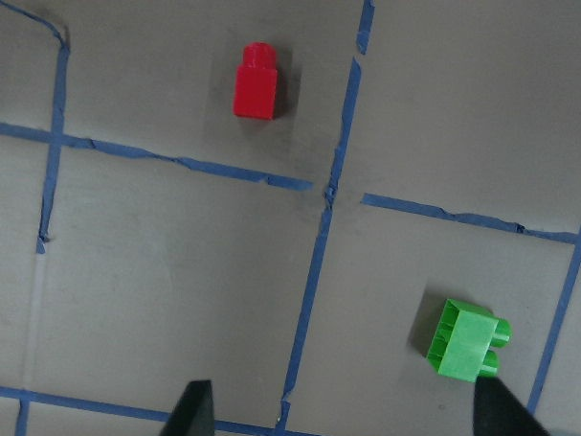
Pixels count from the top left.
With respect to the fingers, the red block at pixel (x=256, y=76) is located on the left.
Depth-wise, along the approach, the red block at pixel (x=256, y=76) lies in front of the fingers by 8.0 in.
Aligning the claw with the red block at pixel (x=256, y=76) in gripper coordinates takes 2.1 in to the left and 6.1 in up.
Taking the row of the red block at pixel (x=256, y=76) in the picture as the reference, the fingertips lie below it.
